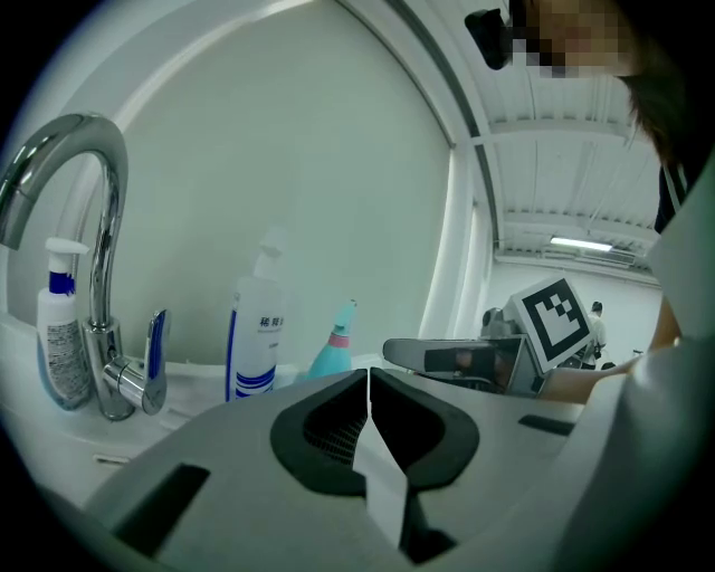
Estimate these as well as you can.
Input: For this image, determine the depth of pixel x=444, y=279. Give it in m. Reply in plain English.
Output: Somewhere near 1.145 meters.
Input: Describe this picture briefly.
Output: A gripper with dark fingers is held at a white sink area with a faucet and several bottles, while a person leans in at the right and a second gripper-like device bears a black-and-white square marker.
Input: How far is the point at pixel x=339, y=341 from where the picture was taken? Give it in m. Reply in plain English.
Output: Estimated at 0.240 meters.
Input: the depth at the blue label at pixel x=255, y=335? Give it in m. Reply in plain English.
Output: Close to 0.152 meters.
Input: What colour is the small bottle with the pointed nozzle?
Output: It is light turquoise with a pink band.
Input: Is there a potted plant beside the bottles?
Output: No, there isn't.
Input: Of pixel x=425, y=387 and pixel x=434, y=222, which has the smaller depth? Reply in plain English.
Output: The nearer one is pixel x=425, y=387.
